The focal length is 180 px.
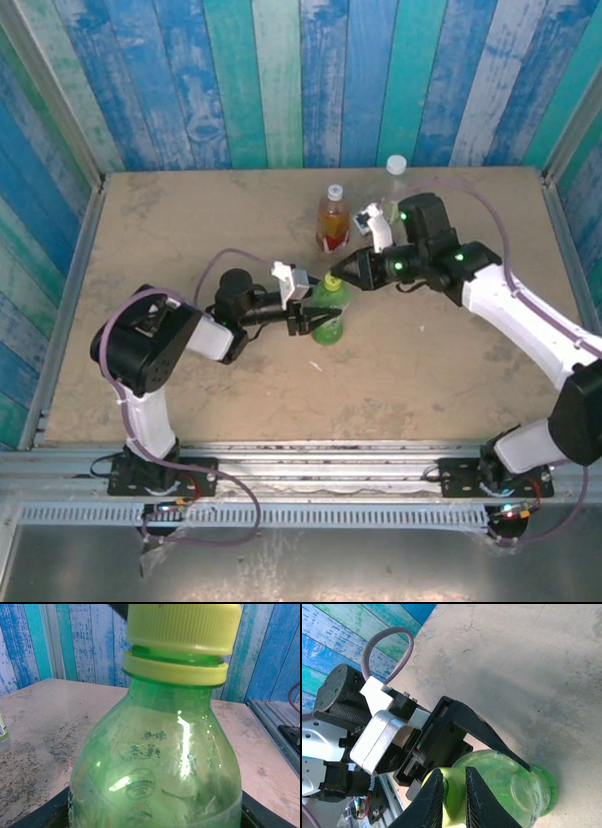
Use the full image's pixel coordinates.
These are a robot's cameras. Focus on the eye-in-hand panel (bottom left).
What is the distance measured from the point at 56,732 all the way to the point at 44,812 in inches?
13.92

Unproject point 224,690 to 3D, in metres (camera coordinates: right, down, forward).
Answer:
(0.264, -0.092, 0.651)

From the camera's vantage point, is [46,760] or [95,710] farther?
[95,710]

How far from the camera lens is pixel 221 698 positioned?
0.666 m

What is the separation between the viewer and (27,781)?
260 millimetres

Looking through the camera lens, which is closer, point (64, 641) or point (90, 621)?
point (90, 621)

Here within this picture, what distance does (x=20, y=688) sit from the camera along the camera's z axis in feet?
1.921

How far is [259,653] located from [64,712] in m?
0.606

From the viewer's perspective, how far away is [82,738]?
1.187 feet

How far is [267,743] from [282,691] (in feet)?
1.094

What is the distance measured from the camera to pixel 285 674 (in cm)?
59.1

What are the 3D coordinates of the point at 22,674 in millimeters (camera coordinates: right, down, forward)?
(-417, -135, 586)

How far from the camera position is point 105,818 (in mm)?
54

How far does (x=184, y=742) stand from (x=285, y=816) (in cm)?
27.4

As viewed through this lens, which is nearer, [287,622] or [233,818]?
[233,818]

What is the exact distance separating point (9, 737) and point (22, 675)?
369mm

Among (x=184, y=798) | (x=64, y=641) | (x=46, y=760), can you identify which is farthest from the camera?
(x=64, y=641)

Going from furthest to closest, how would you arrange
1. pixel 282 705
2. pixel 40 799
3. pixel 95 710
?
pixel 282 705
pixel 95 710
pixel 40 799

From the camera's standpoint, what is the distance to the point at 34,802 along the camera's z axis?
231 mm

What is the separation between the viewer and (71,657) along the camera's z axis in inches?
27.85

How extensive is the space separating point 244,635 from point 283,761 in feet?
1.329

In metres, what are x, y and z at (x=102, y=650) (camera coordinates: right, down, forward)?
(-0.177, -0.242, 0.672)

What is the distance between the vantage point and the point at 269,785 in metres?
0.285
